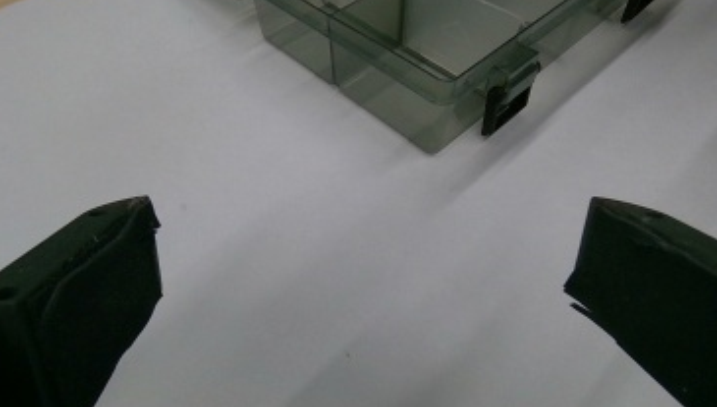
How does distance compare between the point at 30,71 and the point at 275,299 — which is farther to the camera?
the point at 30,71

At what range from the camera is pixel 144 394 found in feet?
0.436

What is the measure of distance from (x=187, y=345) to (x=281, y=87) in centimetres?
13.2

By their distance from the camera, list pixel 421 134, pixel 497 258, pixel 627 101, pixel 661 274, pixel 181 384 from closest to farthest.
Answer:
pixel 661 274, pixel 181 384, pixel 497 258, pixel 421 134, pixel 627 101

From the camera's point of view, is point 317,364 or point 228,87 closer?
point 317,364

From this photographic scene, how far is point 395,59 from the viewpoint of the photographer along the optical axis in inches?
6.37

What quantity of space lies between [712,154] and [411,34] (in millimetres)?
141

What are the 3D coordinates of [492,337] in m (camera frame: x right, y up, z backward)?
(0.044, -0.044, -0.143)

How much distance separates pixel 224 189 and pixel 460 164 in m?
0.101

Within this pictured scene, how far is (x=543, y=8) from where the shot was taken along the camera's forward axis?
0.214 meters

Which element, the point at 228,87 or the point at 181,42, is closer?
the point at 228,87

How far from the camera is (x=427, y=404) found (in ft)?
0.430

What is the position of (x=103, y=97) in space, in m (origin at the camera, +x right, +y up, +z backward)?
(-0.134, 0.056, -0.216)

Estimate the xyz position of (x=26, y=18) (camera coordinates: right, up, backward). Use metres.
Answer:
(-0.212, 0.118, -0.262)

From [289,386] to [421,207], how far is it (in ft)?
0.274

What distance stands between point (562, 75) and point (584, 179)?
65 mm

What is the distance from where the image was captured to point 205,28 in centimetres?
24.9

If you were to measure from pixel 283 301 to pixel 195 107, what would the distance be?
0.116 metres

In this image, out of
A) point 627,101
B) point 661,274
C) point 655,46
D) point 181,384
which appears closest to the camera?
point 661,274

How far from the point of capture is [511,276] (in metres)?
0.155

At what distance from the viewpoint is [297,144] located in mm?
194

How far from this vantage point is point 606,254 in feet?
0.245

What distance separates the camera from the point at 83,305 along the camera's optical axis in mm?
64
